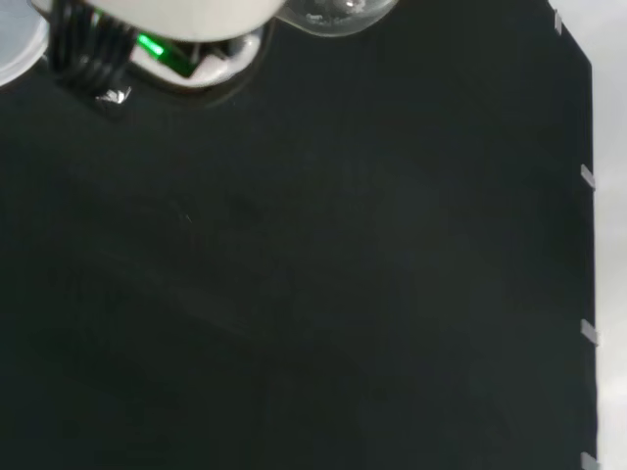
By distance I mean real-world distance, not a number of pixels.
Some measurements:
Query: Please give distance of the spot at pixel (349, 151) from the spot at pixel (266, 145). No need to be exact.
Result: Approx. 0.10 m
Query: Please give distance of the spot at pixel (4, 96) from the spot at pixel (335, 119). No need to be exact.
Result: Approx. 0.27 m
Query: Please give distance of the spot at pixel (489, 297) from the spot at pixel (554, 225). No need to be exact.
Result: Approx. 0.21 m
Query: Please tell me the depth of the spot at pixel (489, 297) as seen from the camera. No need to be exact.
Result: Approx. 0.64 m
